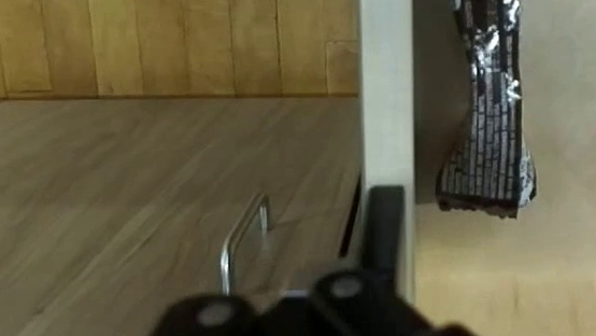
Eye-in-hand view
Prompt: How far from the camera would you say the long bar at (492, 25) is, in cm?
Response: 24.6 cm

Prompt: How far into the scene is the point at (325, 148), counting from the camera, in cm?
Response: 71.1 cm

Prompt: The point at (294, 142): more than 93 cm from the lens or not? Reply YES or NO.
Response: NO

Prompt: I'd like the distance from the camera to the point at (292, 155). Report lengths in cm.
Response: 69.5 cm

